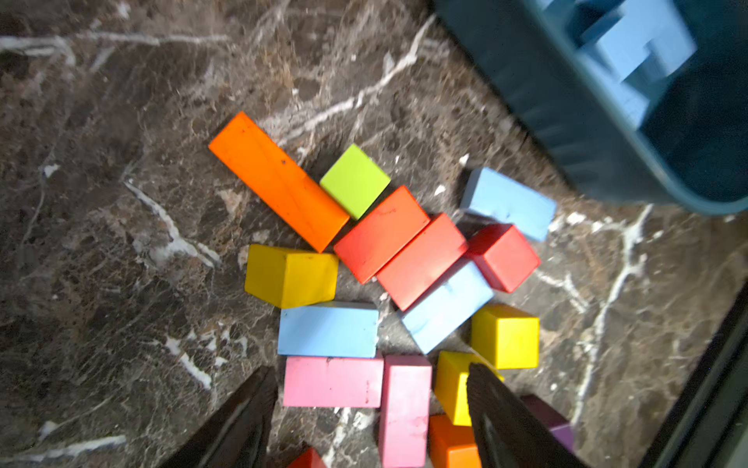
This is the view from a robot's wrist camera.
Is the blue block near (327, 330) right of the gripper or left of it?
left
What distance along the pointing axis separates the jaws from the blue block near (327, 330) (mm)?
54mm
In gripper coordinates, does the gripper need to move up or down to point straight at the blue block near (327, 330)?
down
